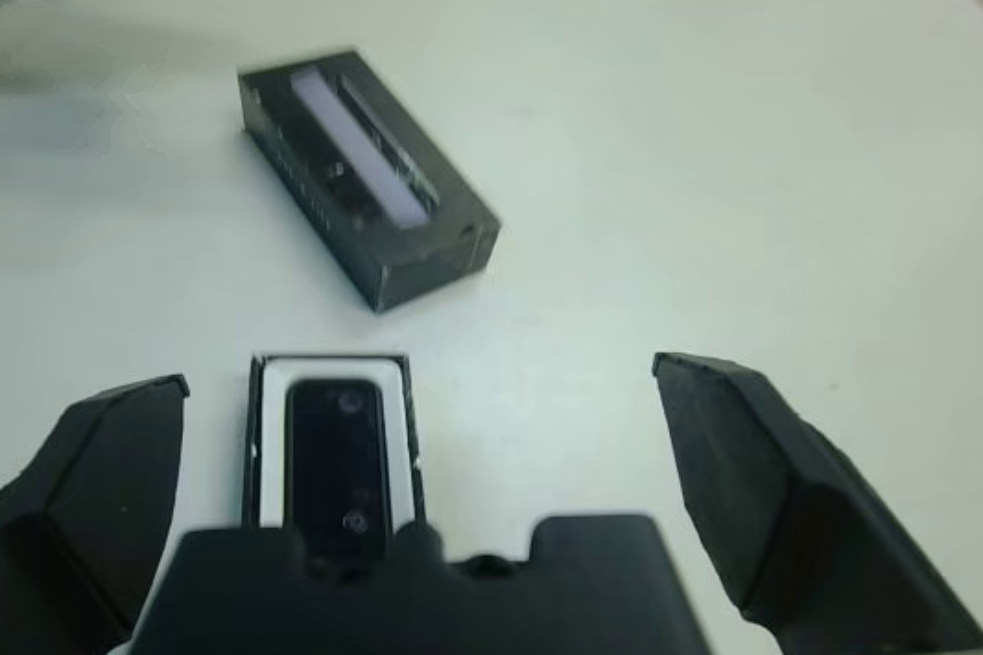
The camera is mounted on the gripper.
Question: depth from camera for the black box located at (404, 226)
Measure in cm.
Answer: 20.4 centimeters

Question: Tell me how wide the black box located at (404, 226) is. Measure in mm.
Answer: 60 millimeters

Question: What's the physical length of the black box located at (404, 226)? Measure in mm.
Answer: 116 millimeters

